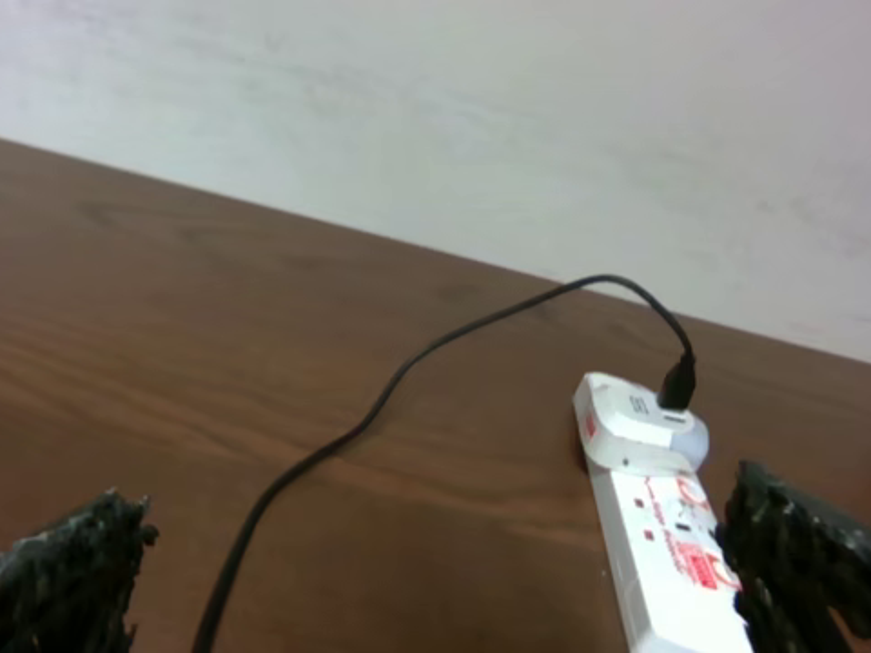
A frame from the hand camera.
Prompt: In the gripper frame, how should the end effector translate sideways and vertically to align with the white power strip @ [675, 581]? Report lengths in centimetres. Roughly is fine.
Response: Right: 12cm / down: 15cm

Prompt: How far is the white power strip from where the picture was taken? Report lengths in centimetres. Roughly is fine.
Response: 27cm

